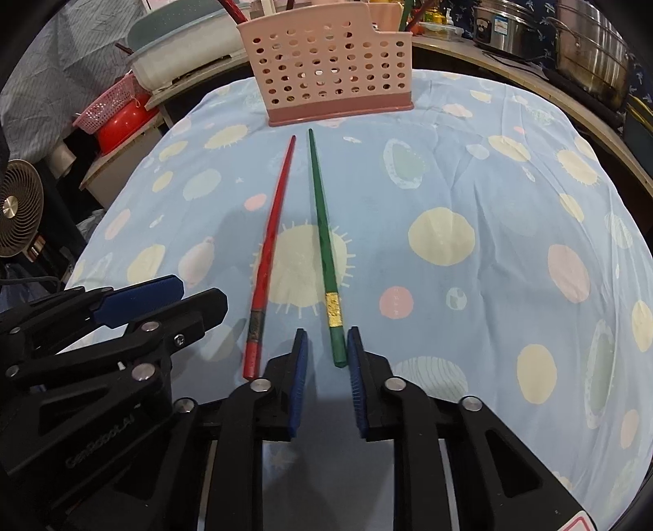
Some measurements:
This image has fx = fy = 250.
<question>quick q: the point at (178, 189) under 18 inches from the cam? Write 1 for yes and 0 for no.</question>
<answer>1</answer>
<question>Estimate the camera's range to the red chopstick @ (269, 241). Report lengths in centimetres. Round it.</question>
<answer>17 centimetres.</answer>
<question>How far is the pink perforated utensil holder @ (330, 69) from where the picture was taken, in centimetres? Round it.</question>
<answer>21 centimetres.</answer>
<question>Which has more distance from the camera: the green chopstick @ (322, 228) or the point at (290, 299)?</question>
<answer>The green chopstick @ (322, 228).</answer>
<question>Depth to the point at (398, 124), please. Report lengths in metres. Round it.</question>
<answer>0.23 metres.</answer>
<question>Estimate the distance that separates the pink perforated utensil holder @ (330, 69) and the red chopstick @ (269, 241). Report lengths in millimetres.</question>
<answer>210 millimetres.</answer>
